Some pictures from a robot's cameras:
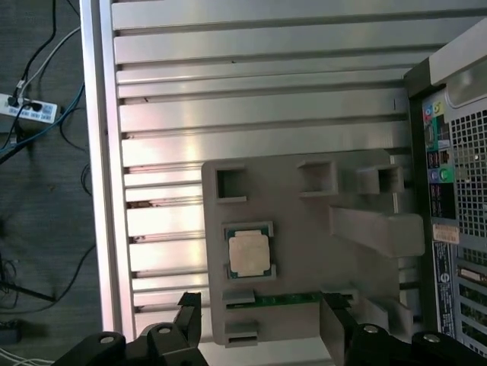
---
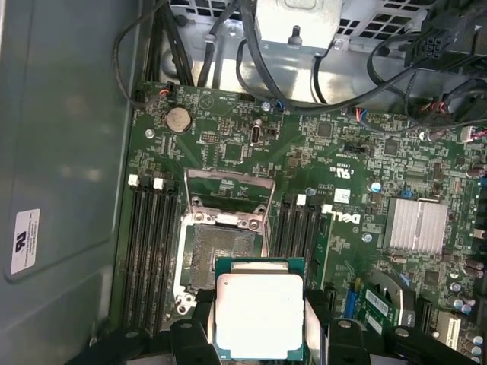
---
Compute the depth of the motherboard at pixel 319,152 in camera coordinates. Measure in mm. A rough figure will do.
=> 257 mm
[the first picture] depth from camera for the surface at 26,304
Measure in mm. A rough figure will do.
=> 1147 mm
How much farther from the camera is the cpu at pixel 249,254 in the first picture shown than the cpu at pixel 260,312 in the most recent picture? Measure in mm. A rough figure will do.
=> 181 mm
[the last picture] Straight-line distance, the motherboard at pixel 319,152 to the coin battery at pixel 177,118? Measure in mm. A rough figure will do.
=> 123 mm
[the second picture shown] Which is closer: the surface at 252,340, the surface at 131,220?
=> the surface at 252,340
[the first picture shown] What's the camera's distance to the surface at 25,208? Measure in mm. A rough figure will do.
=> 1148 mm
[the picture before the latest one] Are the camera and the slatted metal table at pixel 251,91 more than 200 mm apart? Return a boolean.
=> true
